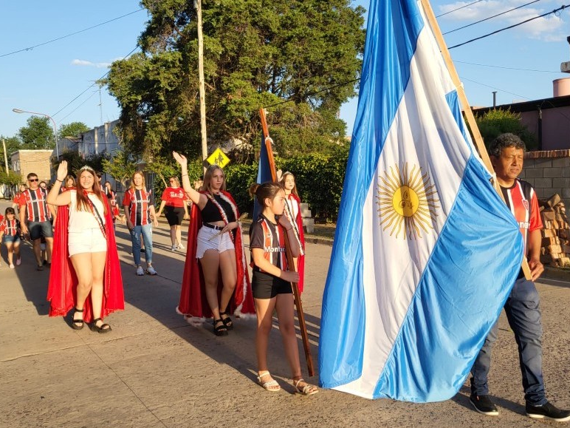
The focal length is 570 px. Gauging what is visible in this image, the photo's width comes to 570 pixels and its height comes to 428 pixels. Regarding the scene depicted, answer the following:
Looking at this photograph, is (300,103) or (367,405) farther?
(300,103)

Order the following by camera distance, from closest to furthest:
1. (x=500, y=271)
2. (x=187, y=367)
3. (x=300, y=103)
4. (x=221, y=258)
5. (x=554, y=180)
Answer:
1. (x=500, y=271)
2. (x=187, y=367)
3. (x=221, y=258)
4. (x=554, y=180)
5. (x=300, y=103)

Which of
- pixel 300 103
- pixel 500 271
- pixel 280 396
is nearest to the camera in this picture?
pixel 500 271

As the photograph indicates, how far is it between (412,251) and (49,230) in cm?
951

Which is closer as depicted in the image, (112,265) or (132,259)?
(112,265)

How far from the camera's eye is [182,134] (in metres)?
29.4

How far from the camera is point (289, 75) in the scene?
27.8 meters

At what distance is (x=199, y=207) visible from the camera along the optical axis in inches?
247

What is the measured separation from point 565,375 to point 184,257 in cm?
929

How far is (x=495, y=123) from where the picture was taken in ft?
67.7

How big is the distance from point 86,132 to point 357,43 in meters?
39.9

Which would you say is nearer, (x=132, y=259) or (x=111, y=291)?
(x=111, y=291)

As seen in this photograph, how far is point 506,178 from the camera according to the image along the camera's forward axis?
155 inches

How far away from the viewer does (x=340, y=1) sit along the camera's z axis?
27971 millimetres

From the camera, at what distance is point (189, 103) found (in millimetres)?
26321

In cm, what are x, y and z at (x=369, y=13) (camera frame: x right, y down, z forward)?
(62, -148, 417)

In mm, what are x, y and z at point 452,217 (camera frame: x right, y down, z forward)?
(1138, 25, 3822)

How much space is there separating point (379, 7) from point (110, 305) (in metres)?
4.64

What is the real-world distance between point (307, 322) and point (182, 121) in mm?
23296

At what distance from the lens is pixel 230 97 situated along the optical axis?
25.7 m

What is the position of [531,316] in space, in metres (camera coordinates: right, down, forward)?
(1.64, 0.68, 3.76)

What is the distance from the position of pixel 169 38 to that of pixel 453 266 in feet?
86.5

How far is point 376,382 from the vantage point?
3932 millimetres
